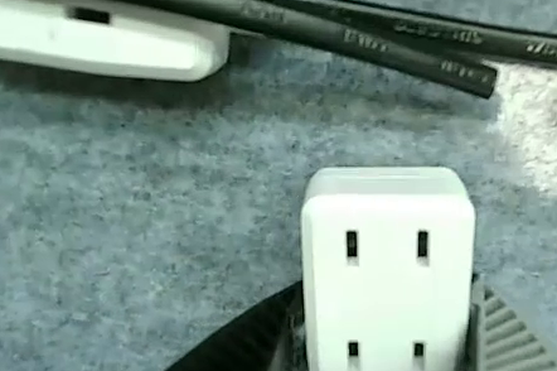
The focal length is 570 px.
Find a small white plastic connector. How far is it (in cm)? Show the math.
Position in the image: (386, 231)
Endpoints: (304, 303), (469, 303)
Apparent size = 469 - 304 = 165 px
Physical size ~ 3.0 cm
Depth = focal length * physical size / apparent size = 570 * 3.0 / 165 = 10.4 cm
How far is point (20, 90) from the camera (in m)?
0.109
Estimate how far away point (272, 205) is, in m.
0.114
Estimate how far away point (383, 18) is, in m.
0.096
